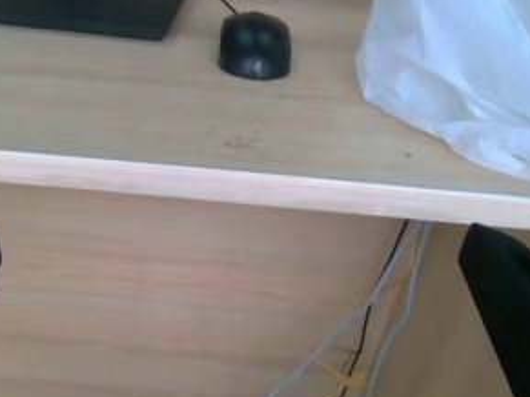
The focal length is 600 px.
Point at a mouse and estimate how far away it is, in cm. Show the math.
Position in the image: (254, 33)
Edge pixels: (221, 47), (290, 47)
Size in pixels = 290 − 221 = 69 px
Physical size ≈ 4.6 cm
Distance = focal length × physical size / size in pixels = 600 × 4.6 / 69 = 40.0 cm
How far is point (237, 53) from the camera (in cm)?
39.6
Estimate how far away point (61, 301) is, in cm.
93.1
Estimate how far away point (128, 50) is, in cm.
42.3
